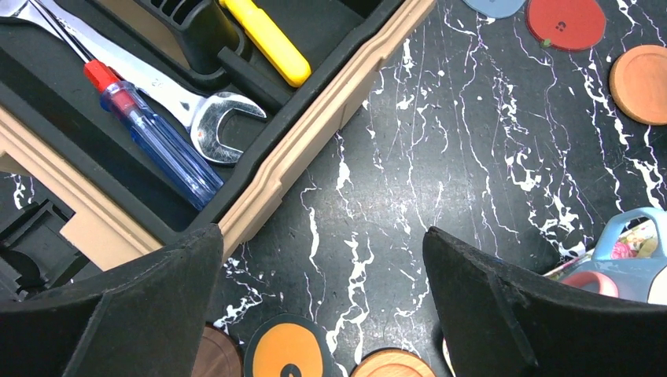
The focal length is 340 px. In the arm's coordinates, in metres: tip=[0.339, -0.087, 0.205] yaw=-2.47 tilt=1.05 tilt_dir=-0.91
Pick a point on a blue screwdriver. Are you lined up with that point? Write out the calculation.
Blue screwdriver: pixel (175, 156)
Spot straight below the gripper: (318, 243)
Gap right in the picture ≈ -0.086 m
Gap up in the picture ≈ 0.045 m
Picture right, in the arm's axes = (cos(yaw), sin(yaw)) = (cos(-2.47), sin(-2.47)) = (-0.783, -0.622)
Picture up, in the arm's axes = (-sin(yaw), cos(yaw)) = (0.622, -0.783)
Move = gap right × picture right + gap up × picture up = -0.086 × (-0.783, -0.622) + 0.045 × (0.622, -0.783) = (0.095, 0.018) m
New position = tip + move = (0.339, -0.087) + (0.095, 0.018) = (0.434, -0.069) m
Length of the move = √(0.095² + 0.018²) = 0.097 m
Lined up (within 0.02 m)? 0.097 ≥ 0.02, so no
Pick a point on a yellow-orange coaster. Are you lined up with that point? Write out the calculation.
Yellow-orange coaster: pixel (638, 78)
Spot straight below the gripper: (318, 243)
Gap right in the picture ≈ 0.343 m
Gap up in the picture ≈ 0.177 m
Picture right, in the arm's axes = (cos(yaw), sin(yaw)) = (cos(-2.47), sin(-2.47)) = (-0.783, -0.622)
Picture up, in the arm's axes = (-sin(yaw), cos(yaw)) = (0.622, -0.783)
Move = gap right × picture right + gap up × picture up = 0.343 × (-0.783, -0.622) + 0.177 × (0.622, -0.783) = (-0.158, -0.352) m
New position = tip + move = (0.339, -0.087) + (-0.158, -0.352) = (0.181, -0.439) m
Length of the move = √((-0.158)² + (-0.352)²) = 0.386 m
Lined up (within 0.02 m)? 0.386 ≥ 0.02, so no
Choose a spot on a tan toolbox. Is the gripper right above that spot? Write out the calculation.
Tan toolbox: pixel (101, 225)
Spot straight below the gripper: (318, 243)
Gap right in the picture ≈ -0.106 m
Gap up in the picture ≈ 0.003 m
Picture right, in the arm's axes = (cos(yaw), sin(yaw)) = (cos(-2.47), sin(-2.47)) = (-0.783, -0.622)
Picture up, in the arm's axes = (-sin(yaw), cos(yaw)) = (0.622, -0.783)
Move = gap right × picture right + gap up × picture up = -0.106 × (-0.783, -0.622) + 0.003 × (0.622, -0.783) = (0.085, 0.064) m
New position = tip + move = (0.339, -0.087) + (0.085, 0.064) = (0.424, -0.023) m
Length of the move = √(0.085² + 0.064²) = 0.106 m
Lined up (within 0.02 m)? 0.106 ≥ 0.02, so no
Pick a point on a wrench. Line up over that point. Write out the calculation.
Wrench: pixel (200, 113)
Spot straight below the gripper: (318, 243)
Gap right in the picture ≈ -0.076 m
Gap up in the picture ≈ 0.076 m
Picture right, in the arm's axes = (cos(yaw), sin(yaw)) = (cos(-2.47), sin(-2.47)) = (-0.783, -0.622)
Picture up, in the arm's axes = (-sin(yaw), cos(yaw)) = (0.622, -0.783)
Move = gap right × picture right + gap up × picture up = -0.076 × (-0.783, -0.622) + 0.076 × (0.622, -0.783) = (0.107, -0.012) m
New position = tip + move = (0.339, -0.087) + (0.107, -0.012) = (0.446, -0.099) m
Length of the move = √(0.107² + (-0.012)²) = 0.108 m
Lined up to begin with (within 0.02 m)? 0.108 ≥ 0.02, so no
